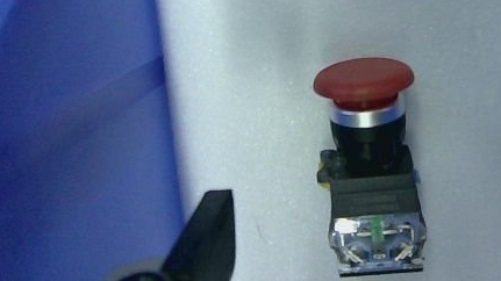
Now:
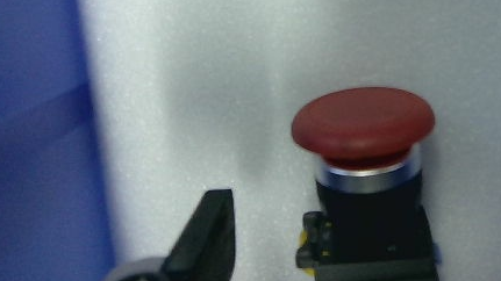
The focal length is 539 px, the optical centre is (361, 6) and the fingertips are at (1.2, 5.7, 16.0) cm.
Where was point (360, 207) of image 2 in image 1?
[361, 137]
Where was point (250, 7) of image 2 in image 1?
[282, 0]
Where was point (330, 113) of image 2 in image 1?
[340, 73]
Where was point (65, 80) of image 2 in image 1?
[144, 56]
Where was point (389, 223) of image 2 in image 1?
[383, 149]
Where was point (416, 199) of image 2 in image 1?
[402, 134]
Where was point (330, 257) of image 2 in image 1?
[341, 175]
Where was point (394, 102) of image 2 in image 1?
[386, 66]
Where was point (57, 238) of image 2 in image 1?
[133, 178]
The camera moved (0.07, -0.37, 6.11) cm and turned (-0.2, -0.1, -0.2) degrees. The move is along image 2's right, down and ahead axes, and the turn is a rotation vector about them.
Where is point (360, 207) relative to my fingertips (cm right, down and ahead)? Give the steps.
In image 1: (361, 137)
Lens distortion: small
Corrected for the turn = (361, 137) rotated by (0.2, 0.1, 0.2) degrees = (361, 135)
Disparity in y = 135 − 207 = -72 px
Pixels from centre = 135 − 6 = 129 px
Depth = (focal length × move down − pixels from centre × move ahead) / disparity = (539 × (-0.37) − 129 × 6.11) / (-72) = (-199.43 − 788.19) / (-72) = -987.62 / (-72) = 13.7 cm
Right of the camera = (x − centre x) × depth / focal length = (360 − 361) × 13.7 / 539 = 0.0 cm
Down from the camera = (y − centre y) × depth / focal length = (207 − 6) × 13.7 / 539 = 5.1 cm
Offset = (right, down, depth) − fingertips = (0.0, 5.1, 13.7) − (1.2, 5.7, 16.0) = (-1.2, -0.6, -2.3) cm
Between the fingers? yes
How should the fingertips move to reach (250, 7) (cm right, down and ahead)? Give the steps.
In image 1: (282, 0)
Lens distortion: small
Corrected for the turn = (282, 0) rotated by (0.2, 0.1, 0.2) degrees = (283, -2)
Disparity in x = 283 − 250 = 33 px
Pixels from centre = 283 − 361 = -78 px
Depth = (focal length × move right − pixels from centre × move ahead) / disparity = (539 × 0.07 − (-78) × 6.11) / 33 = (37.73 − (-476.58)) / 33 = 514.31 / 33 = 15.6 cm
Right of the camera = (x − centre x) × depth / focal length = (250 − 361) × 15.6 / 539 = -3.2 cm
Down from the camera = (y − centre y) × depth / focal length = (7 − 6) × 15.6 / 539 = 0.0 cm
Offset = (right, down, depth) − fingertips = (-3.2, 0.0, 15.6) − (1.2, 5.7, 16.0) = (-4.4, -5.7, -0.4) cm
Between the fingers? no
